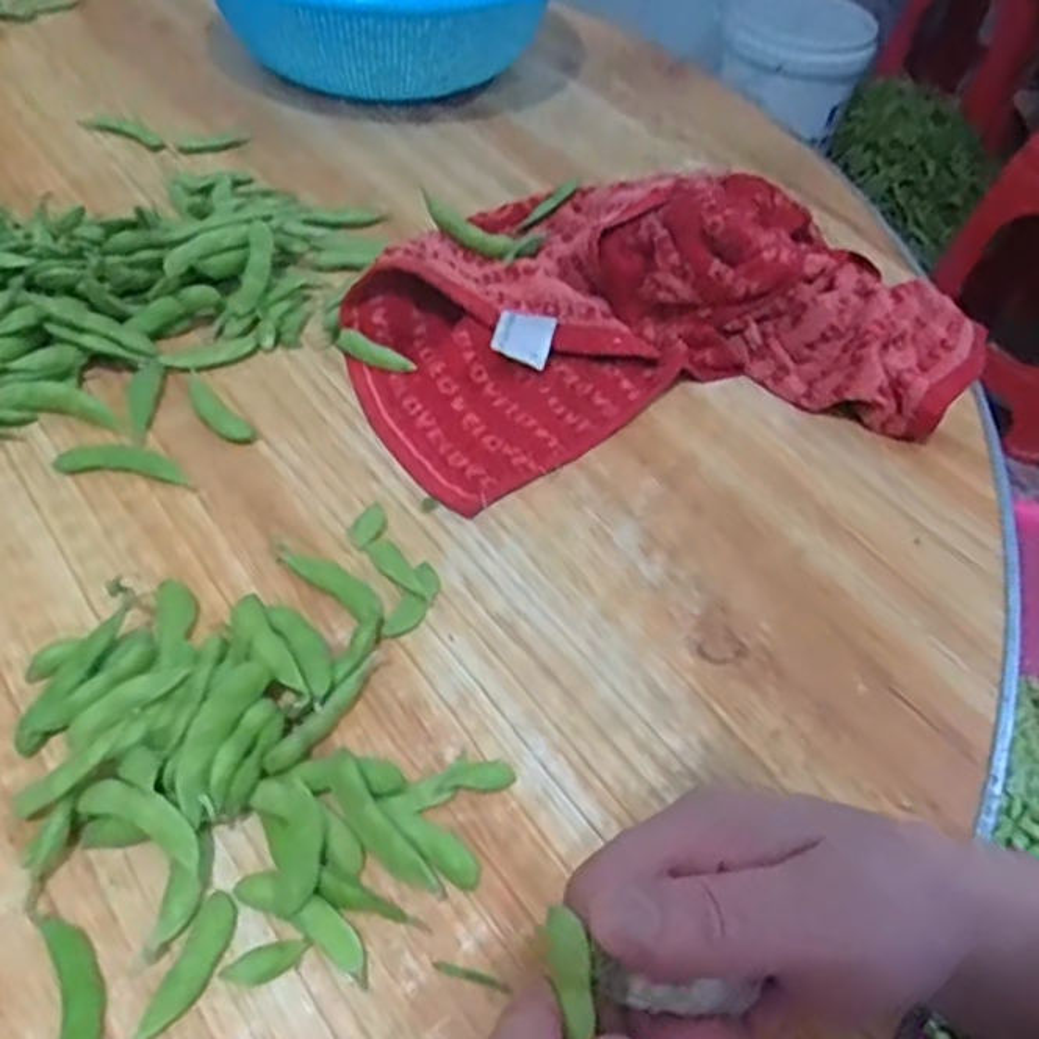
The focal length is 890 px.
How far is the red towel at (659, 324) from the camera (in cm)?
46.4
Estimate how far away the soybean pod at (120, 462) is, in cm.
40.2
